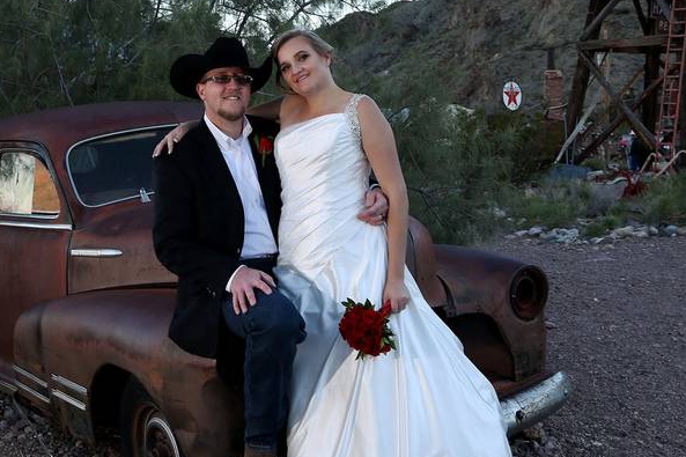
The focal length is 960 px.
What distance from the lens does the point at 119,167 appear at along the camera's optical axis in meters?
4.76

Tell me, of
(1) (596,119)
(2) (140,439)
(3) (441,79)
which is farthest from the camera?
(1) (596,119)

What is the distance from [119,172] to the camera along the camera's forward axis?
4749 millimetres

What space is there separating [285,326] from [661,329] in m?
4.58

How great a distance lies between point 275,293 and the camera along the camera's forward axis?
3.36 meters

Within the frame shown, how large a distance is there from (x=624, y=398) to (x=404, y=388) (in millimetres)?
2449

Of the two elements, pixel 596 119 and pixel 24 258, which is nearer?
pixel 24 258

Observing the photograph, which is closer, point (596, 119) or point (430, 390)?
point (430, 390)

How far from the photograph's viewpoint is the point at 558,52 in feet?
133

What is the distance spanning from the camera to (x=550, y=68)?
30414 millimetres

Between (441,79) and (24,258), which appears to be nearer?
(24,258)

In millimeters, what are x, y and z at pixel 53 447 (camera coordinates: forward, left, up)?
(4854, 1466, -1108)

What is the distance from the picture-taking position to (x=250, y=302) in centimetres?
330

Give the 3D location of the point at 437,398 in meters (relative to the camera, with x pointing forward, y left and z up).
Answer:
(3.44, -0.34, -0.61)

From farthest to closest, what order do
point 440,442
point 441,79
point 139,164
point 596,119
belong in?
1. point 596,119
2. point 441,79
3. point 139,164
4. point 440,442

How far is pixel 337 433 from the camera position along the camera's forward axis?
3.39 m

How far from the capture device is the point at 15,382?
470cm

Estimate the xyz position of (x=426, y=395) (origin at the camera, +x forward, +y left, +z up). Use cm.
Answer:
(344, -30, -60)

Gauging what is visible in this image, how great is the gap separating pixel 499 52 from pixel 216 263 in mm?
42025

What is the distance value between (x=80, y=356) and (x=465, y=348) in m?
1.72

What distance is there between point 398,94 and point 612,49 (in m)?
14.5

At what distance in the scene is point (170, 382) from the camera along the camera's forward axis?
3.50 metres

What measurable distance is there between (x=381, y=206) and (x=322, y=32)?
206 inches
